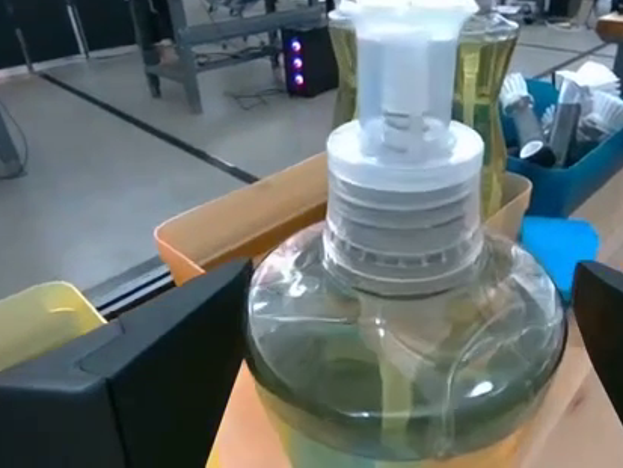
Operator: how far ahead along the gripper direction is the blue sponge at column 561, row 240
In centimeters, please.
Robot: 29.4 centimeters
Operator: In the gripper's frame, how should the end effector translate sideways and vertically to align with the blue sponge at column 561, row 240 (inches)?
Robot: right 5.9 inches, down 4.9 inches
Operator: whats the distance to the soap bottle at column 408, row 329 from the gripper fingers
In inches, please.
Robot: 0.8 inches
